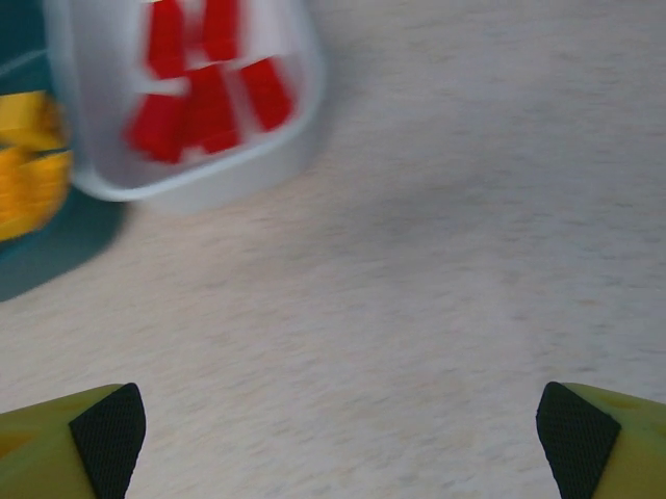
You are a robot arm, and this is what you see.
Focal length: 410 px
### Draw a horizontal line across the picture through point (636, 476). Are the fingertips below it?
No.

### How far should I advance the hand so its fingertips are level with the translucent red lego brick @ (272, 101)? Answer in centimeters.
That'd be 23.8 cm.

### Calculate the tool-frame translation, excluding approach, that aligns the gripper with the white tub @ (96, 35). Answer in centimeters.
It's 20.4 cm to the left and 8.7 cm up.

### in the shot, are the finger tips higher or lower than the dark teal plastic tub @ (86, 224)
In the shot, the finger tips appear lower than the dark teal plastic tub @ (86, 224).

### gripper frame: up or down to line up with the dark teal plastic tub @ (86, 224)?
It's down.

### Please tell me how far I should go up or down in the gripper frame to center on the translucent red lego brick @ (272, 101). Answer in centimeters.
Move the gripper 4.2 cm up.

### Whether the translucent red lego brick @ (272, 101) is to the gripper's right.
no

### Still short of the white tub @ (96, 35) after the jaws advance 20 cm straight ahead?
yes

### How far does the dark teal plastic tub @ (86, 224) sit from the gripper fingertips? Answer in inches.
10.1 in, roughly.

